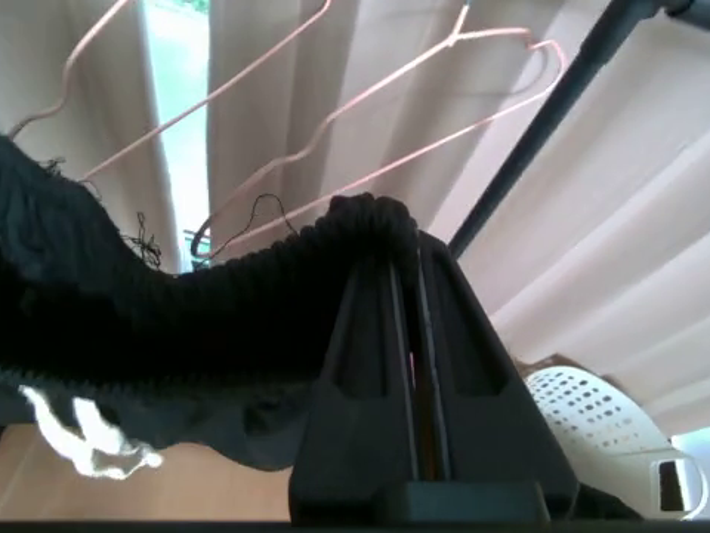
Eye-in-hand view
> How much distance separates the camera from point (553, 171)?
approx. 695mm
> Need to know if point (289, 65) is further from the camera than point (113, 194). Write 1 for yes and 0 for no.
0
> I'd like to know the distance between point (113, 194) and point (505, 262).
approx. 758mm
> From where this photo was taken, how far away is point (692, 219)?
approx. 678mm
